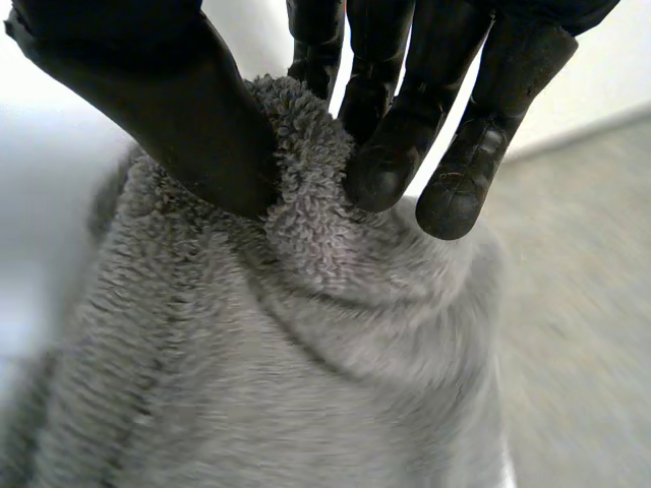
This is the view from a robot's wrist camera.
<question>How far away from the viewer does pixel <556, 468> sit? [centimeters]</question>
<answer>about 52.2 cm</answer>
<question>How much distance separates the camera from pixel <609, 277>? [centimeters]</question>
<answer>about 59.7 cm</answer>
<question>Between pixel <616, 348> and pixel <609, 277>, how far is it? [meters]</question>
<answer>about 0.108 m</answer>
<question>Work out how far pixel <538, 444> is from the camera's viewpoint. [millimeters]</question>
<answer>about 545 mm</answer>
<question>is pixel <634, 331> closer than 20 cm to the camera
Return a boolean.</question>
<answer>false</answer>
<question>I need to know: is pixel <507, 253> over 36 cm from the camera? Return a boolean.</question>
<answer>true</answer>
